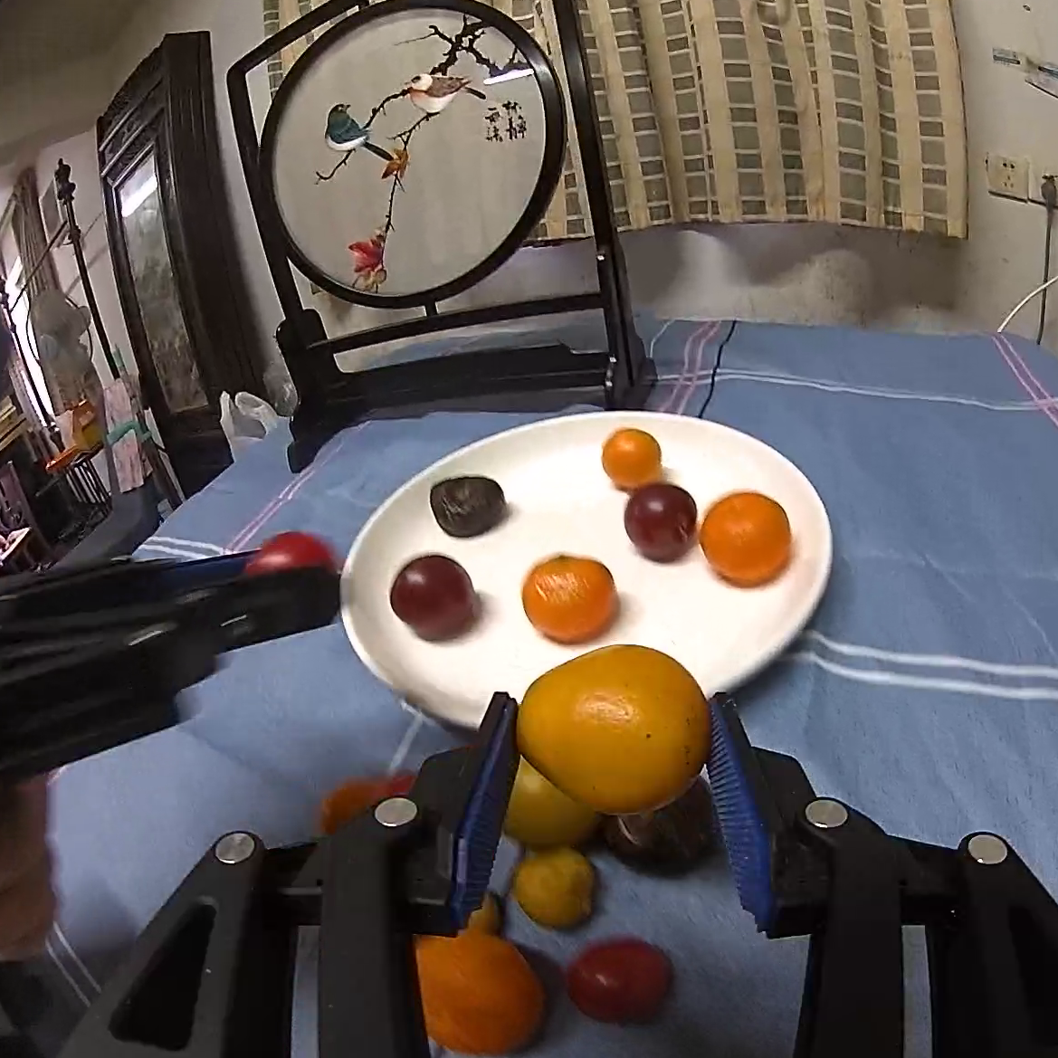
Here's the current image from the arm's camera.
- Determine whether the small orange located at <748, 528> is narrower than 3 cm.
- no
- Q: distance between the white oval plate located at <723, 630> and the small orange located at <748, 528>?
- approx. 4.9 cm
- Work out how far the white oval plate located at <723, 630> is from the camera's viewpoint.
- approx. 25.3 cm
